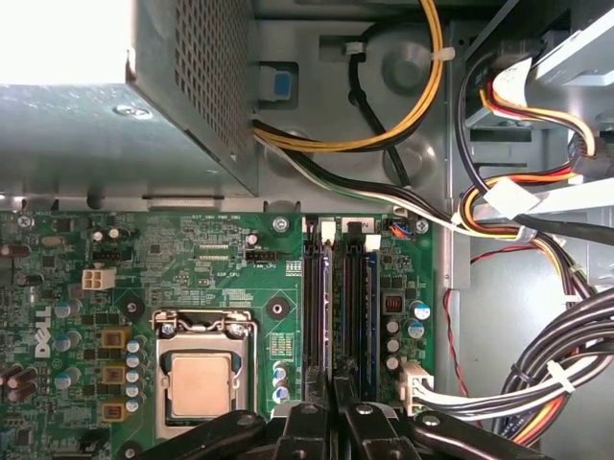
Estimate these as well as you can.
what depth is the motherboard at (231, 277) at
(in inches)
7.7 inches
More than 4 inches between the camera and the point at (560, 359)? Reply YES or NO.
YES
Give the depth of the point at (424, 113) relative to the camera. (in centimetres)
16.2 centimetres
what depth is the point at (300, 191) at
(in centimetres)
20.4 centimetres
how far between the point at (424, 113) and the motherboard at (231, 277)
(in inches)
4.7 inches
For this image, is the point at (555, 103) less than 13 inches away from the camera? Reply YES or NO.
YES
